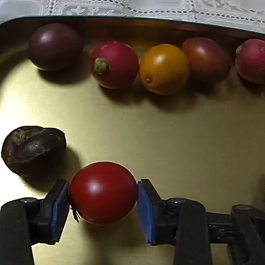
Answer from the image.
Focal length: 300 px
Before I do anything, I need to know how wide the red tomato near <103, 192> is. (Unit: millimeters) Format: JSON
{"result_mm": 33}
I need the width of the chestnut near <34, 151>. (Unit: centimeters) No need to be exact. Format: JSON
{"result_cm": 4}
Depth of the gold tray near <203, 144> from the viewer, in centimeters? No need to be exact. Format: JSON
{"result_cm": 22}
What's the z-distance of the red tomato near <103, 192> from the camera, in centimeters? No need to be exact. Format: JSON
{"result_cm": 14}
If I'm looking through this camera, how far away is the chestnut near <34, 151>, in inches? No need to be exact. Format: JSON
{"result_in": 7}
